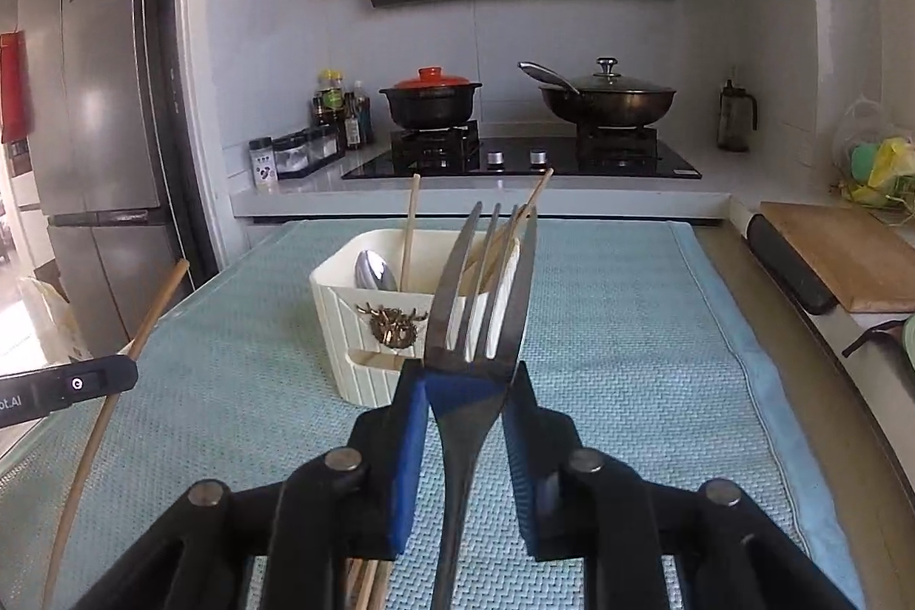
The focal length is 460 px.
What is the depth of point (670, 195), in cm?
72.8
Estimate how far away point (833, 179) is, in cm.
69.7
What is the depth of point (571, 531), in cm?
6.6
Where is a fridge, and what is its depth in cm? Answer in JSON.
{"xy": [109, 275], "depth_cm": 108.6}
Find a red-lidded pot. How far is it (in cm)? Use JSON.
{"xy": [430, 101], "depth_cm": 100.2}
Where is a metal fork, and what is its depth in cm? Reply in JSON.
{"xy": [467, 386], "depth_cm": 11.2}
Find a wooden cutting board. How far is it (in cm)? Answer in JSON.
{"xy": [845, 242], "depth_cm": 43.1}
